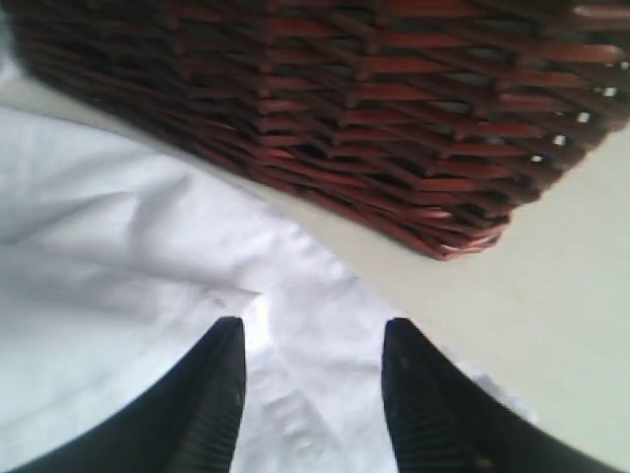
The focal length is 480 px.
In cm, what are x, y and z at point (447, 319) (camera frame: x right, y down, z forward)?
(6.9, 5.3, 25.2)

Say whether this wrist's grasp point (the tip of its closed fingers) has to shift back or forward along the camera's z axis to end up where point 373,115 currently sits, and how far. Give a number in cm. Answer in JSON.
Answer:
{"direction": "forward", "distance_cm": 7.5}

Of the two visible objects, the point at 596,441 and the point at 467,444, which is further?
the point at 596,441

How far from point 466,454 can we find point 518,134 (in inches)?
5.60

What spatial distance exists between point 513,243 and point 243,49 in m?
0.185

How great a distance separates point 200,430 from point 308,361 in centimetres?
16.2

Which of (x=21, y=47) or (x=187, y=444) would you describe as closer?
(x=187, y=444)

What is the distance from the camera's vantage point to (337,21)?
0.160m

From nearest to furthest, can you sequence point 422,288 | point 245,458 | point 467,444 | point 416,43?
point 467,444 → point 416,43 → point 245,458 → point 422,288

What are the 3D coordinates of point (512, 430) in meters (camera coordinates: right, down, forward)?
(0.029, 0.031, 0.071)

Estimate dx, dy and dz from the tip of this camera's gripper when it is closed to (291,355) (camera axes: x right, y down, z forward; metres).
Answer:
(-0.010, 0.034, 0.114)

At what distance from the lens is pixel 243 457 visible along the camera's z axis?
0.213 m

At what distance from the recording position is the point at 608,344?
257mm

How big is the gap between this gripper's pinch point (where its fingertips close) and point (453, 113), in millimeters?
109

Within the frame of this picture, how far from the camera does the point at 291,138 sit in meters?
0.230

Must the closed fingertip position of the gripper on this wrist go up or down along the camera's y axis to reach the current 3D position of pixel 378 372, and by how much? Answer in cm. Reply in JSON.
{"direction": "down", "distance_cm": 4.3}

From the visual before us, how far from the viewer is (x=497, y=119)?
179 millimetres

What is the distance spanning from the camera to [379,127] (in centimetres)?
20.2

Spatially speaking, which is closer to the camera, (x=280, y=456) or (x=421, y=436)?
(x=421, y=436)

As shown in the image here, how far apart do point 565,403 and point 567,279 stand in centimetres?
6.7

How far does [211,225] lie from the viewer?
0.259 m

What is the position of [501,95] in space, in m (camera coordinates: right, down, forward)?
(0.064, -0.042, 0.166)

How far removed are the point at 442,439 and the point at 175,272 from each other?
0.192 metres

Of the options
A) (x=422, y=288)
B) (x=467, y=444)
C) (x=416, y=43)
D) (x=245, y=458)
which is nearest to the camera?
(x=467, y=444)

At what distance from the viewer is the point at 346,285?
0.253 metres

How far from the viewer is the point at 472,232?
9.60 inches

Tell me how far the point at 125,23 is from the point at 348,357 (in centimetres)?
18.1
